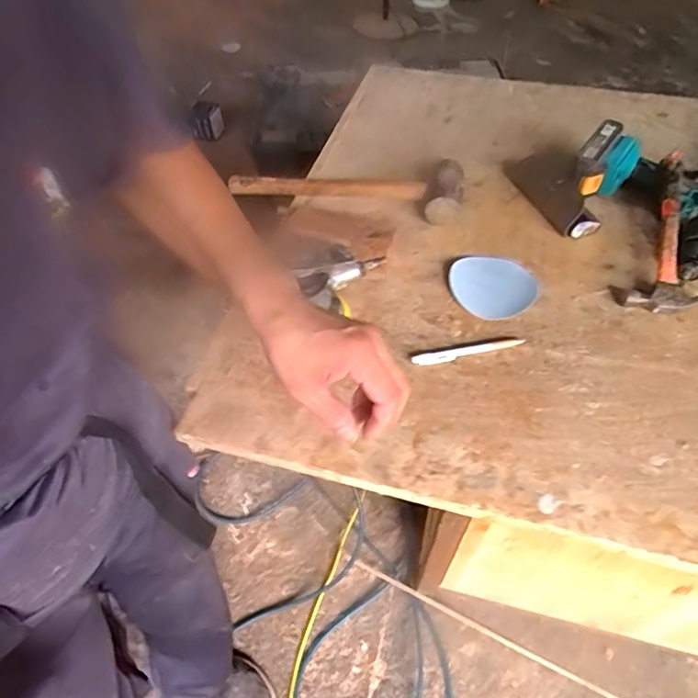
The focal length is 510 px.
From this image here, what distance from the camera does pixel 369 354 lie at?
1.246 ft

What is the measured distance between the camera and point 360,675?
1.102 metres

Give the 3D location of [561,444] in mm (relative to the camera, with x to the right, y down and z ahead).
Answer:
(223, 100, 540)

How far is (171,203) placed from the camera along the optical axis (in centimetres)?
43.3

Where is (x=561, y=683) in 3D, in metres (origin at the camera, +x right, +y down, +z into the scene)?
(0.445, 0.700, 1.074)

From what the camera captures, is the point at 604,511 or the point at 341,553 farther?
the point at 341,553

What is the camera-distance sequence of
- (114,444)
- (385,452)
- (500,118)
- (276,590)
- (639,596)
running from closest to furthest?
(114,444), (385,452), (639,596), (500,118), (276,590)

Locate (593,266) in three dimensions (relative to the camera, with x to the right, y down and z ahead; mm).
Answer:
(344, -116, 722)

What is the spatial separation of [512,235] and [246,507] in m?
0.964

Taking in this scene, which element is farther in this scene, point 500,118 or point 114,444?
point 500,118

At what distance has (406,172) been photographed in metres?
0.881

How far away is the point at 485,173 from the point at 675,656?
1100 mm

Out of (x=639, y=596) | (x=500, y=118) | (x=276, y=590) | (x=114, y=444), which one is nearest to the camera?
(x=114, y=444)

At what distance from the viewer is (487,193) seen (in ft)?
2.775

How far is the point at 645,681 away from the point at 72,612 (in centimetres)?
115.5

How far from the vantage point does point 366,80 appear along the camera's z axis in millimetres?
1120

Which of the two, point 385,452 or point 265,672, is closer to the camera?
point 385,452

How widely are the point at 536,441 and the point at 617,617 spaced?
0.673 metres

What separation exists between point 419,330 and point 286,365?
301 millimetres

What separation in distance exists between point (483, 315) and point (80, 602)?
554mm

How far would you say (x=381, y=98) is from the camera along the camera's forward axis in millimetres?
1095

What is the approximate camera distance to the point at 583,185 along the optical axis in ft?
2.527

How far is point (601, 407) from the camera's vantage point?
0.574 metres
